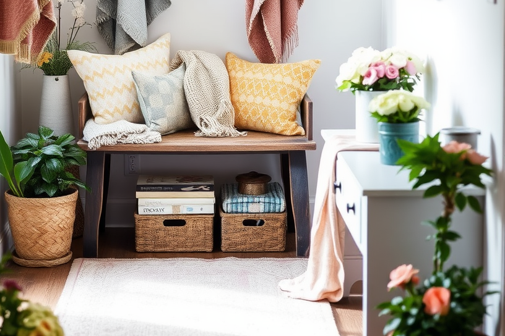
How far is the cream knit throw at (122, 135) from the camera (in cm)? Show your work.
Opposite edges: (82, 133), (160, 133)
Real size ≈ 32.8 cm
Size in the image = 160 - 82 = 78 px
Focal length ≈ 910 px
Depth = focal length × real size / size in the image = 910 × 32.8 / 78 = 382.7 cm
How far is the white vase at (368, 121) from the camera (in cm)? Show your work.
Opposite edges: (369, 90), (367, 142)
Real size ≈ 18.4 cm
Size in the image = √((369 - 367)² + (142 - 90)²) = 52 px
Depth = focal length × real size / size in the image = 910 × 18.4 / 52 = 322.0 cm
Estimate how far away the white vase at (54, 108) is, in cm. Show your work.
Opposite edges: (56, 76), (57, 135)
Real size ≈ 26.9 cm
Size in the image = √((57 - 56)² + (135 - 76)²) = 59 px
Depth = focal length × real size / size in the image = 910 × 26.9 / 59 = 414.9 cm
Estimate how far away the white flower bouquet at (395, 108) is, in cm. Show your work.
Opposite edges: (369, 106), (429, 106)
Real size ≈ 18.9 cm
Size in the image = 429 - 369 = 60 px
Depth = focal length × real size / size in the image = 910 × 18.9 / 60 = 286.6 cm
